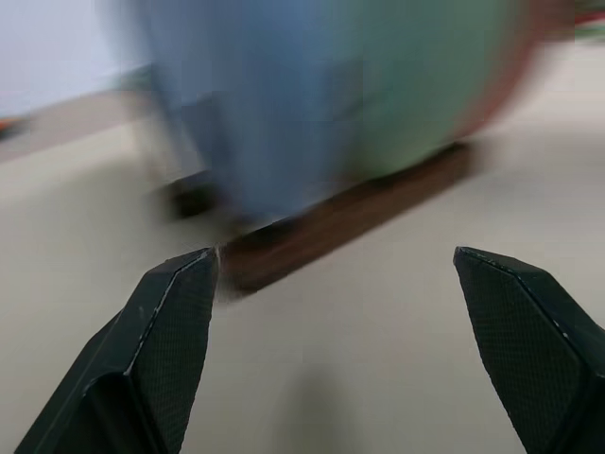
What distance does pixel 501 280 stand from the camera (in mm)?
80

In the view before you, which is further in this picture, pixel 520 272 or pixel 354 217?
pixel 354 217

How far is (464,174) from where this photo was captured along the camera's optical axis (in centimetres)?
25.5

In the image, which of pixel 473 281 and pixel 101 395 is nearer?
pixel 101 395

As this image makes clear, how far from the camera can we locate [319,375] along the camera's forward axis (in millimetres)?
135

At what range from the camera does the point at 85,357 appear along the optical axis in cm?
6.0

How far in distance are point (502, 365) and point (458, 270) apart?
2.9cm

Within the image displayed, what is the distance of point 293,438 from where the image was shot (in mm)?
115

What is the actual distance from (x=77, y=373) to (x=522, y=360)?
80 mm

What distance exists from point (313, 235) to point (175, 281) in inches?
5.38

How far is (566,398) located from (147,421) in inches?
2.73

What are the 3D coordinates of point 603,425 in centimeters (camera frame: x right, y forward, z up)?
(4.6, 5.6, -3.0)

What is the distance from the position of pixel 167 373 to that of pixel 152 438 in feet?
0.03

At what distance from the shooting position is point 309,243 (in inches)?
8.08

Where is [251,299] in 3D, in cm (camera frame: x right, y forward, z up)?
(-2.4, 18.0, -3.4)

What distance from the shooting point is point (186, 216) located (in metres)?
0.25

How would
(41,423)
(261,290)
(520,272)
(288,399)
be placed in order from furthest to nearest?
(261,290), (288,399), (520,272), (41,423)

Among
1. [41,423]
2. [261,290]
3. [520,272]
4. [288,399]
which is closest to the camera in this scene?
[41,423]

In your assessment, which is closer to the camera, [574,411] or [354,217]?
[574,411]

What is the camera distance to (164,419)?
65mm

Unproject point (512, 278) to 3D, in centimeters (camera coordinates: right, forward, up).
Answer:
(4.3, 7.6, -1.0)

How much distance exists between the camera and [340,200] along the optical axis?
22.4cm
